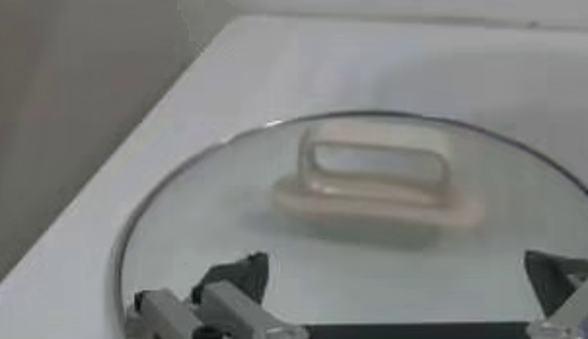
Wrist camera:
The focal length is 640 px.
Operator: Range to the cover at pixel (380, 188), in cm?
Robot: Approx. 35.1cm.
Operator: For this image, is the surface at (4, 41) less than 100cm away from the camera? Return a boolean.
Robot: True
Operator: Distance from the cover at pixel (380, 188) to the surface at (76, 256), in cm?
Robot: Approx. 17.2cm.
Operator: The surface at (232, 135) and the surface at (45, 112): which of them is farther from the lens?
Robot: The surface at (45, 112).
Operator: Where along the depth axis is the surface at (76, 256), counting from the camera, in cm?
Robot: Approx. 37.3cm.
